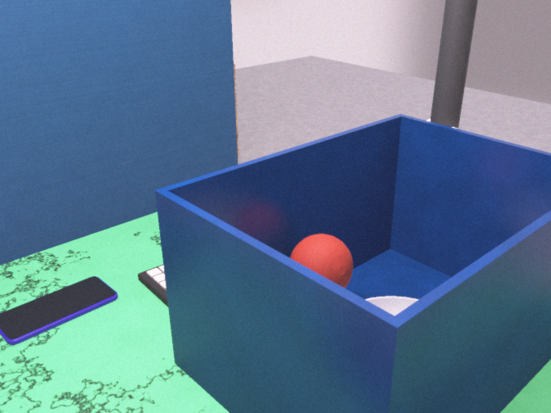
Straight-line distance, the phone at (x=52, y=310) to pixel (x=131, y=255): 17 centimeters.
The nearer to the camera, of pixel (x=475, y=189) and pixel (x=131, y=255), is pixel (x=475, y=189).
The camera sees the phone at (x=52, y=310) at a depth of 75 centimeters.
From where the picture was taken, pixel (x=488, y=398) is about 54 centimeters away.
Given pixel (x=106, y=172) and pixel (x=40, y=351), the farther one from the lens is pixel (x=106, y=172).
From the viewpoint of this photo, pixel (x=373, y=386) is 40 centimeters away.
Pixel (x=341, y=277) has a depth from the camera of 65 centimeters.
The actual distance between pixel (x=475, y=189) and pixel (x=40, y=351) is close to 58 centimeters.
